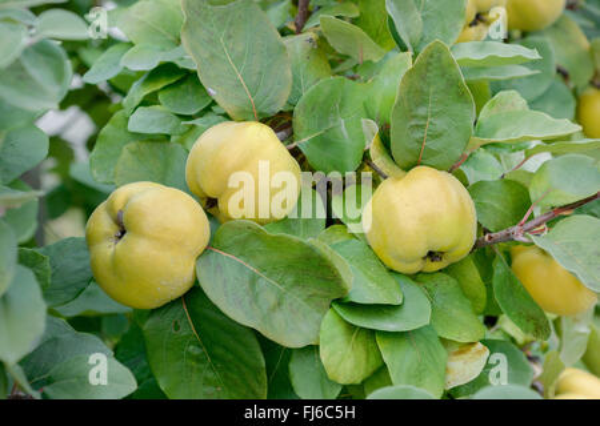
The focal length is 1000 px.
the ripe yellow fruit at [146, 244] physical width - 0.081 meters
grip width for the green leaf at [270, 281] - 0.064 meters
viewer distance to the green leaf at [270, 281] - 0.648 meters
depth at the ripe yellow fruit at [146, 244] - 0.636 meters
